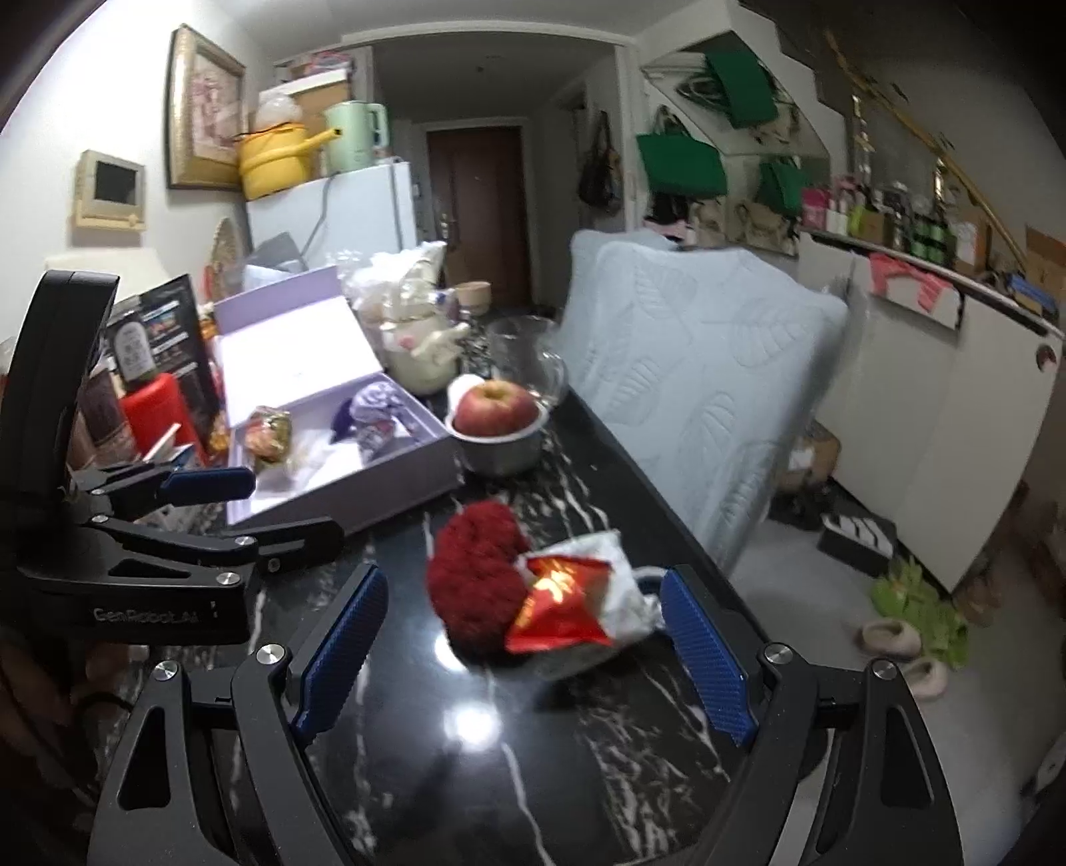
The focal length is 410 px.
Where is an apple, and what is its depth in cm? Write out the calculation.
Position in the image: (498, 407)
Endpoints: (456, 408), (538, 408)
Apparent size = 538 - 456 = 82 px
Actual size ≈ 7.6 cm
Distance = focal length × actual size / apparent size = 410 × 7.6 / 82 = 38.0 cm
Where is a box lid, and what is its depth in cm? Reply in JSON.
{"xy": [290, 338], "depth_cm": 52.7}
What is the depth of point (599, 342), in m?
0.645
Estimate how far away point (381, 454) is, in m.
0.427
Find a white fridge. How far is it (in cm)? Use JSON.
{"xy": [364, 208], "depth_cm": 96.2}
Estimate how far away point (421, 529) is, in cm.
34.7
